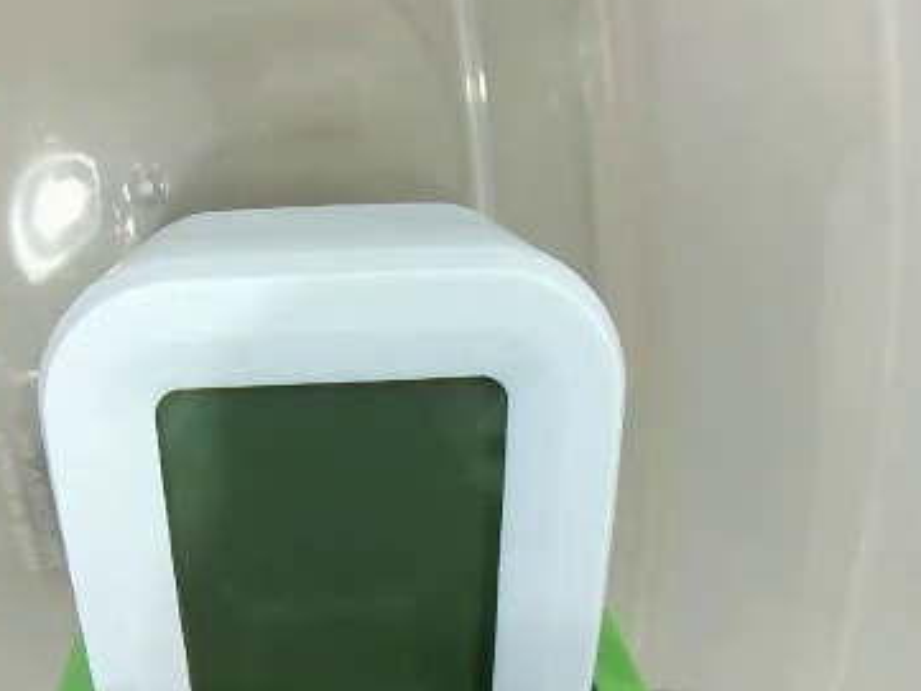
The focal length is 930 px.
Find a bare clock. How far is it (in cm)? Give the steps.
Position in the image: (330, 656)
Edges: (73, 576), (606, 564)
Size in the image = √((606 − 73)² + (576 − 564)²) = 533 px
Real size ≈ 6.1 cm
Depth = focal length × real size ÷ size in the image = 930 × 6.1 ÷ 533 = 10.6 cm
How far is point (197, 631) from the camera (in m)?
0.10
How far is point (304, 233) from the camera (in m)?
0.11
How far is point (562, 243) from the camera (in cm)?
16.5
